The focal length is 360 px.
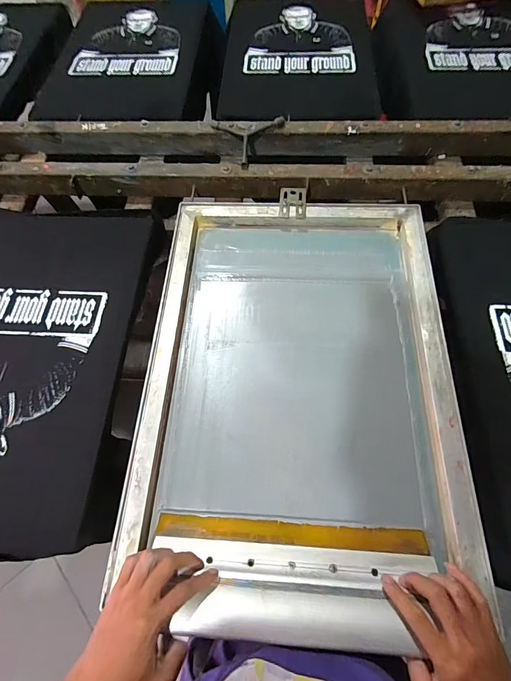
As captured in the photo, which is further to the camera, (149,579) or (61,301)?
(61,301)

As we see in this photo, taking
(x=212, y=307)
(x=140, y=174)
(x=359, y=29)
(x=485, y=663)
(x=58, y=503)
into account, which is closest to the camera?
(x=485, y=663)

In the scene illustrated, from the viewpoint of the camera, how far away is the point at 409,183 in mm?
703

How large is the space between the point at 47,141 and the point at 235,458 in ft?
2.764

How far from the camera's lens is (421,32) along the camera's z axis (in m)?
0.967

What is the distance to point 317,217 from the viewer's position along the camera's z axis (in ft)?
2.267

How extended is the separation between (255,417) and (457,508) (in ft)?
0.950

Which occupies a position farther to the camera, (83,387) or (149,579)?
(83,387)

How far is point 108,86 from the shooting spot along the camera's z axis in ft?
3.154

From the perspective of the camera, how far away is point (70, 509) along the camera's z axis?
1.663ft

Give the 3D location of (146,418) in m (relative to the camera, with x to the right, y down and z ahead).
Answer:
(-0.161, 0.115, 0.524)

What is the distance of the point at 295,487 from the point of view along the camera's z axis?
0.497 m

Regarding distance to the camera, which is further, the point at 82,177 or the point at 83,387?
the point at 82,177

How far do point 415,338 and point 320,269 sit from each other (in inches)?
8.06

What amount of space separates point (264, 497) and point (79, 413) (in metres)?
0.312

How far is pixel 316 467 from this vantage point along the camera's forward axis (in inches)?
19.94

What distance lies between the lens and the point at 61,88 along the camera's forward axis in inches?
36.76

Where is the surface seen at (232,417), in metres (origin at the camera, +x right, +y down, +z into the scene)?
(-0.035, 0.119, 0.549)

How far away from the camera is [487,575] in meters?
0.433

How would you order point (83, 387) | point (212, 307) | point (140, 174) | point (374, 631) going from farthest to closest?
point (140, 174) → point (212, 307) → point (83, 387) → point (374, 631)

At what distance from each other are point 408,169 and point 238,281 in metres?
0.402

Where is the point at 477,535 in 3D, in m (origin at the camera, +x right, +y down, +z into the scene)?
(0.278, 0.244, 0.451)

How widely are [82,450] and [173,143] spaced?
673mm
